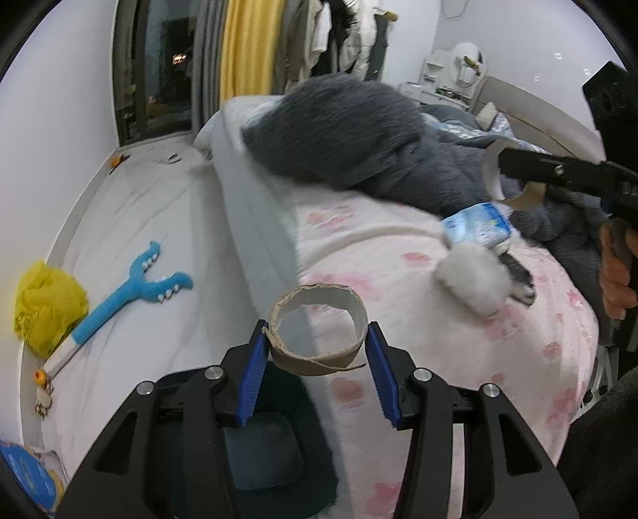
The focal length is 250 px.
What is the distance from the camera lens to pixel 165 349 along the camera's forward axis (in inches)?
21.13

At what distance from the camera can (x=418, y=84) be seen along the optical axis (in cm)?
190.1

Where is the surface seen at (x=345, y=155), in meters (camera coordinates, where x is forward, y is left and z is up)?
(0.252, -0.032, 0.121)

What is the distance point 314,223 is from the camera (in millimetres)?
259

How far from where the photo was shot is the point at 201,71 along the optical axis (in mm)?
1154

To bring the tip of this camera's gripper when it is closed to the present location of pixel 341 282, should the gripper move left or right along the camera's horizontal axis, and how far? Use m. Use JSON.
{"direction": "right", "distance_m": 0.022}

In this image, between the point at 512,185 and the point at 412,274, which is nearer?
the point at 412,274

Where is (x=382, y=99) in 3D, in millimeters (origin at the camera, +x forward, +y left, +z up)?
(230, -76, 191)

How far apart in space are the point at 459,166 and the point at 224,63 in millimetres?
1735

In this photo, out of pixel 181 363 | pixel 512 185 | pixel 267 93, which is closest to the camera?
pixel 512 185

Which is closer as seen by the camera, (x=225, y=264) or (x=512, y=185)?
(x=512, y=185)

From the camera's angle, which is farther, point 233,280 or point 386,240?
point 233,280

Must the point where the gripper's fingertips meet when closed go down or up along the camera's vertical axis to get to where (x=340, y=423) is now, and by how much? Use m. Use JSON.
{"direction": "down", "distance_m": 0.102}

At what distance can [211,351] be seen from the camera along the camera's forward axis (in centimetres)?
56.2

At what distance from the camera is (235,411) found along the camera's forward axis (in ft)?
0.202

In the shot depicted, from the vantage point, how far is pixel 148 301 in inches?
24.57

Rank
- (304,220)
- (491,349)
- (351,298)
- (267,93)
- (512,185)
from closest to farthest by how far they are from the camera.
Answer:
(351,298)
(491,349)
(304,220)
(512,185)
(267,93)

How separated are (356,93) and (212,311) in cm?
63.2

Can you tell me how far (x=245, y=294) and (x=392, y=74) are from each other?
2.450 metres

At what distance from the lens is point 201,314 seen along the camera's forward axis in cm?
63.5

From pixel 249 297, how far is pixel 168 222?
541 mm

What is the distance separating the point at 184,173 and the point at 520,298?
1526 mm

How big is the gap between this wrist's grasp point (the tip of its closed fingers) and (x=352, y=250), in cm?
11.7

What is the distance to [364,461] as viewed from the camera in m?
0.152

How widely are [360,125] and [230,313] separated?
584mm

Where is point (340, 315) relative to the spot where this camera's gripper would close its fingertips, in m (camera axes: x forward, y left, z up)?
(0.066, -0.020, -0.007)

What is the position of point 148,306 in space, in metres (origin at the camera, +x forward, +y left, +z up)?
(0.612, 0.514, -0.127)
